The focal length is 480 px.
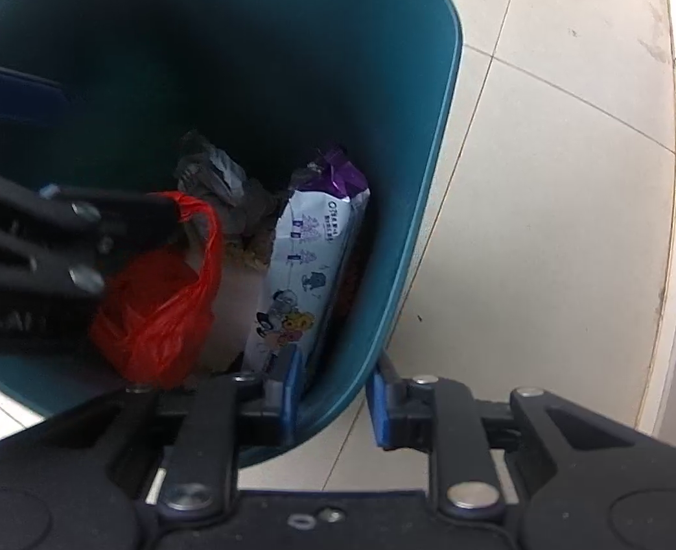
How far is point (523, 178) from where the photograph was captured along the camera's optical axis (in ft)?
1.49

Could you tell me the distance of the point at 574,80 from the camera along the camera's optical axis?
0.50m

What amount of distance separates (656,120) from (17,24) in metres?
0.65

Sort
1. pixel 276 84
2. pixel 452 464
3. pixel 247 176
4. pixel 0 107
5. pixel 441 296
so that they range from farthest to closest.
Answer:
pixel 441 296, pixel 247 176, pixel 276 84, pixel 0 107, pixel 452 464

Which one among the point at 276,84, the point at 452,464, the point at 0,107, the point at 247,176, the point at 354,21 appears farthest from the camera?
the point at 247,176

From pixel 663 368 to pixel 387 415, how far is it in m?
0.43

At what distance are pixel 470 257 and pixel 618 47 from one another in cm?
40.1

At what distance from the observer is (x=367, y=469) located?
0.38 meters

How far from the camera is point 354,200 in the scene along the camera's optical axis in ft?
0.96

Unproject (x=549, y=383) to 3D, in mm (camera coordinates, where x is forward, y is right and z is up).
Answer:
(402, 192, -101)

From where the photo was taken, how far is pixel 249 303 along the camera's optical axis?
1.223 ft

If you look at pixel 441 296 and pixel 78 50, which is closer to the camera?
pixel 78 50

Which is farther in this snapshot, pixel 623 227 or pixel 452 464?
pixel 623 227

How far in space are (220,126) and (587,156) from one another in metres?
0.39

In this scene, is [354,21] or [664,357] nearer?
[354,21]

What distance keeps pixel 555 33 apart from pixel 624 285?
1.093 feet

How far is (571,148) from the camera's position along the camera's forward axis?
469 mm

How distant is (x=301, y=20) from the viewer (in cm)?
20.2

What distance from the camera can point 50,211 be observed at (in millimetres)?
99

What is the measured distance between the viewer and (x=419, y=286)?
420 mm

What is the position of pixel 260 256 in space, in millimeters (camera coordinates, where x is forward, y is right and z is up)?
(376, -61, 14)

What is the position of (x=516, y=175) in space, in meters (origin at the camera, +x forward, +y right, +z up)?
(0.455, 0.181, 0.099)

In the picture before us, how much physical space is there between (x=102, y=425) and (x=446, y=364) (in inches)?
13.89
